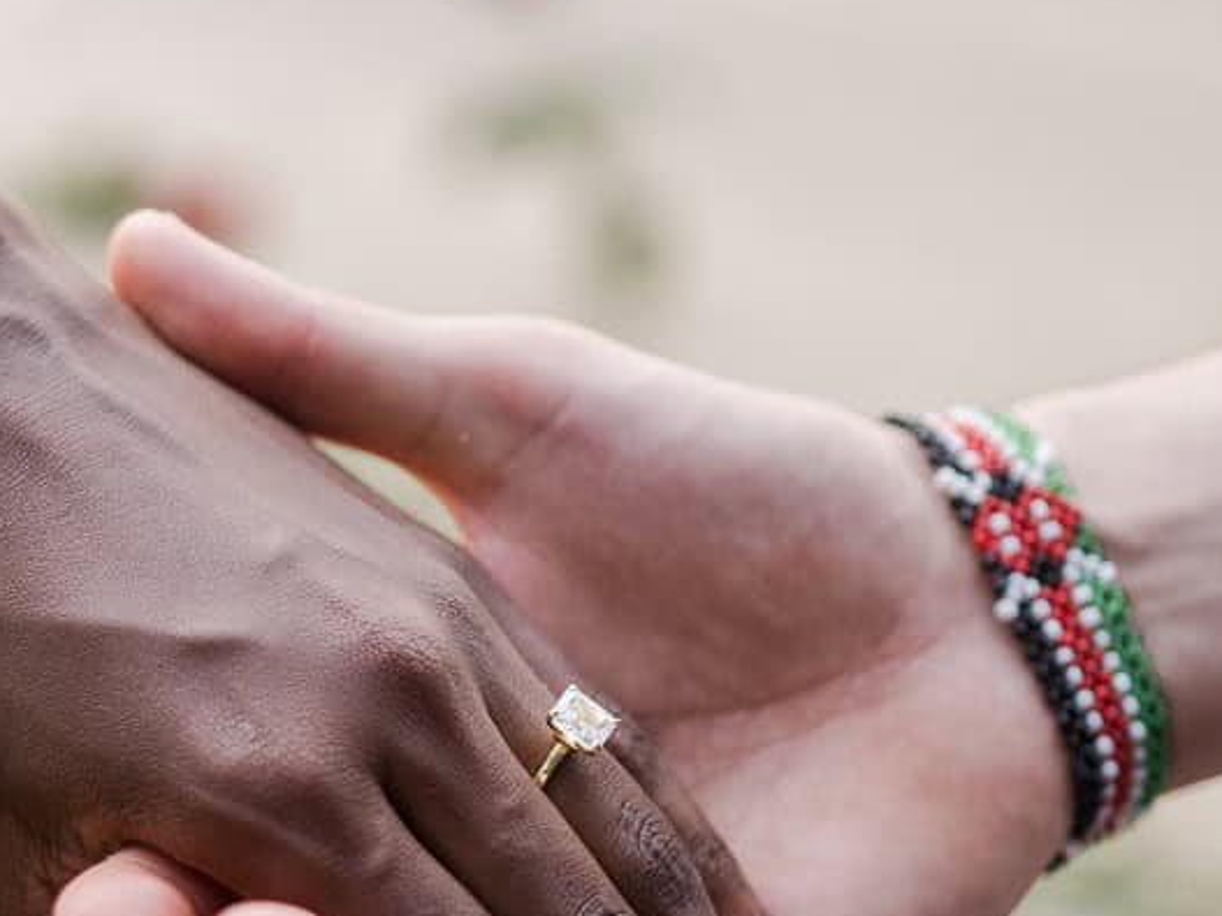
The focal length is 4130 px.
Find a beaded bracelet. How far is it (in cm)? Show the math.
Pixel: (1056, 608)
Edges: (968, 406), (1142, 810)
Apparent size = sqrt((1142 - 968)**2 + (810 - 406)**2) = 440 px
True size ~ 6.4 cm
Distance = focal length * true size / apparent size = 4130 * 6.4 / 440 = 60.1 cm
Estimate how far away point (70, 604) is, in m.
0.535
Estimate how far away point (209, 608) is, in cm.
54.0
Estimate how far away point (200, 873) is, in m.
0.536
